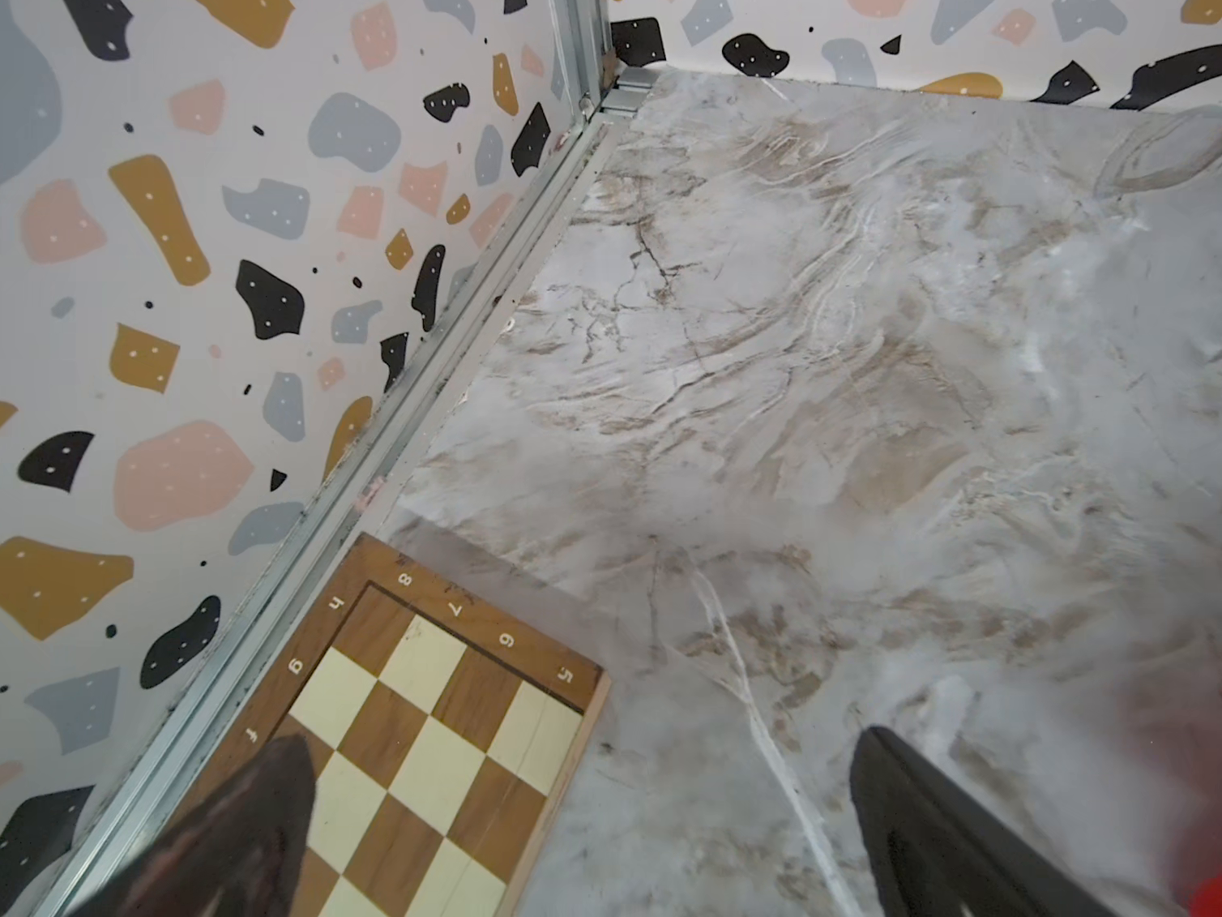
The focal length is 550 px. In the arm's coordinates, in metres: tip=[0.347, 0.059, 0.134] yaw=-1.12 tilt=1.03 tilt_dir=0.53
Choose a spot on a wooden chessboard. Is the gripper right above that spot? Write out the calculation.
Wooden chessboard: pixel (424, 728)
Going straight down, the gripper lands at: (633, 788)
Gap right in the image ≈ -0.072 m
Gap up in the image ≈ 0.017 m
Image right, in the arm's axes = (cos(yaw), sin(yaw)) = (cos(-1.12), sin(-1.12)) = (0.436, -0.900)
Image up, in the arm's axes = (-sin(yaw), cos(yaw)) = (0.900, 0.436)
Move = gap right × image right + gap up × image up = -0.072 × (0.436, -0.900) + 0.017 × (0.900, 0.436) = (-0.016, 0.072) m
New position = tip + move = (0.347, 0.059) + (-0.016, 0.072) = (0.331, 0.131) m
Distance to move = √((-0.016)² + 0.072²) = 0.074 m
Lined up (within 0.02 m)? 0.074 ≥ 0.02, so no
